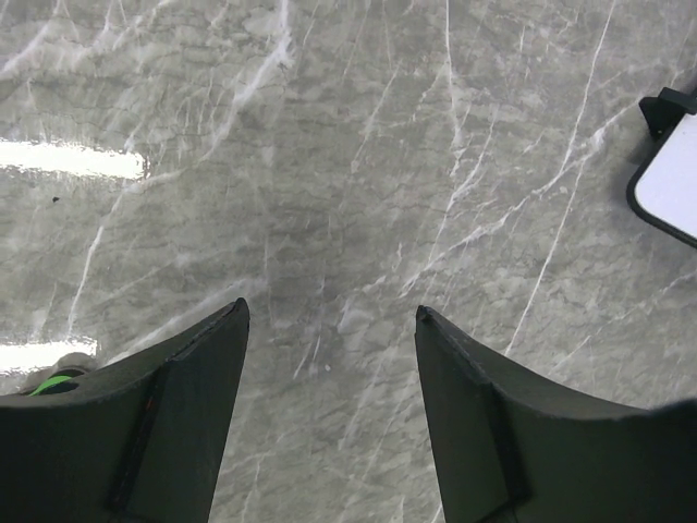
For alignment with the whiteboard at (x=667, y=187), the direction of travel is right.
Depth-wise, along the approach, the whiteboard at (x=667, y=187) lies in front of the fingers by 6.9 in.
